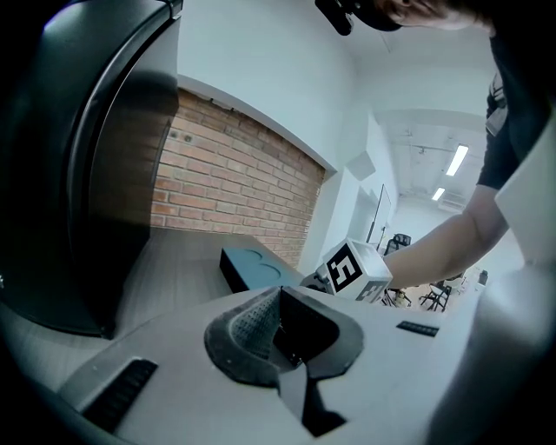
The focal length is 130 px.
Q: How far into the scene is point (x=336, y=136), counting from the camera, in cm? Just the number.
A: 94.2
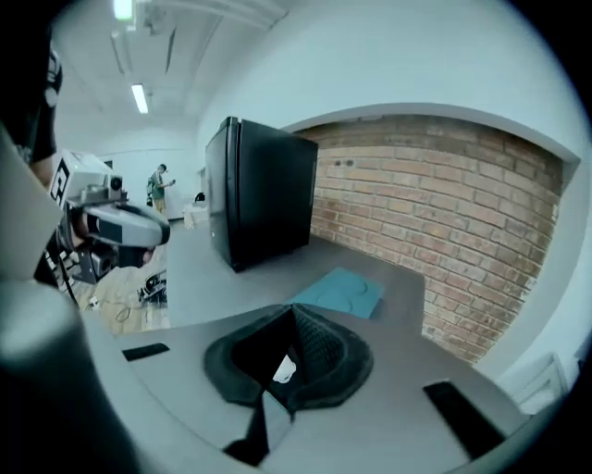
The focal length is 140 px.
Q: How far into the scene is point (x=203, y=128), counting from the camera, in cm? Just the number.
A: 226.4
